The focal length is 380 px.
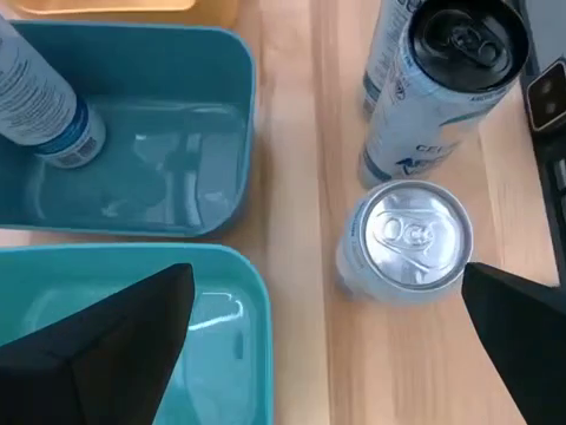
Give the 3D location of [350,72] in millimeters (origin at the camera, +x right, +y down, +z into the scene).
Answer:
(61, -125, 341)

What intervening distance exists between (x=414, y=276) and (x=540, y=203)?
0.203 m

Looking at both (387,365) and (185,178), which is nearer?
(387,365)

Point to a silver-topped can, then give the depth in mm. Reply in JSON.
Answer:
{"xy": [409, 236], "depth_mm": 177}

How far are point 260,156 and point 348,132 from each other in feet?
0.256

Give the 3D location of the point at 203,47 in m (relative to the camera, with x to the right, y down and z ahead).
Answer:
(-0.057, -0.118, 0.276)

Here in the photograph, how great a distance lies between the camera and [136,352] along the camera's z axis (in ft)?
0.254

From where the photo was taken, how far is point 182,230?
0.308 meters

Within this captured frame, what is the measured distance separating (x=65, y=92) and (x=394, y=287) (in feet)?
0.833

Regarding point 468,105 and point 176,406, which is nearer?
point 468,105

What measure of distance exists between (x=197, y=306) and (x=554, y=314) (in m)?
0.255

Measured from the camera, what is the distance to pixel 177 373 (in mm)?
280

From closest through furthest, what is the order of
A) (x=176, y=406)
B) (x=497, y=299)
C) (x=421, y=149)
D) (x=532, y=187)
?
(x=497, y=299)
(x=421, y=149)
(x=176, y=406)
(x=532, y=187)

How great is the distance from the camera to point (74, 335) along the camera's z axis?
0.218ft

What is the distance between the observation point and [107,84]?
0.317 meters

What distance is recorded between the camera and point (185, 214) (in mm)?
312

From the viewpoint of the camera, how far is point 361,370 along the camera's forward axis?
277 mm

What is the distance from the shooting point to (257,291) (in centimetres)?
24.1
